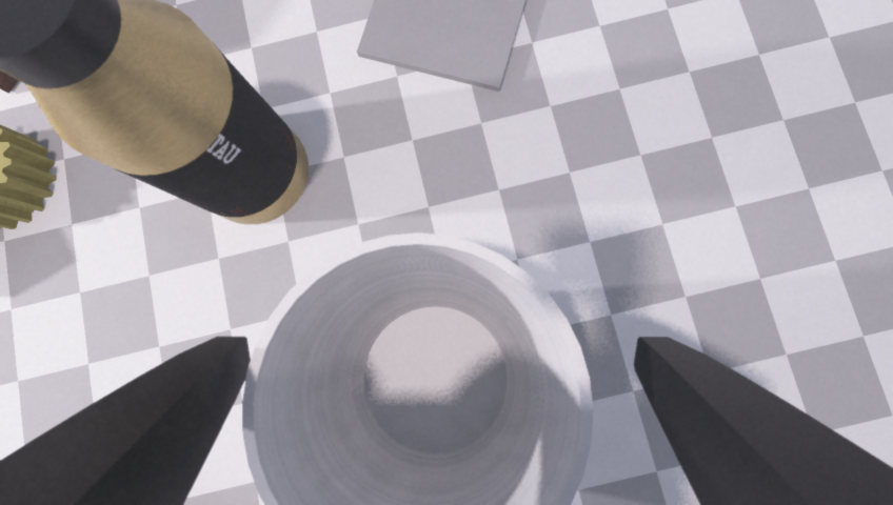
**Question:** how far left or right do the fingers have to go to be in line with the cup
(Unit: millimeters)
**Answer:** 10 millimeters to the left, more or less.

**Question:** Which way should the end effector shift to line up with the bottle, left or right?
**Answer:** Hmm, left.

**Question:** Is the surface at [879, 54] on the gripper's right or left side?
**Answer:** The answer is right.

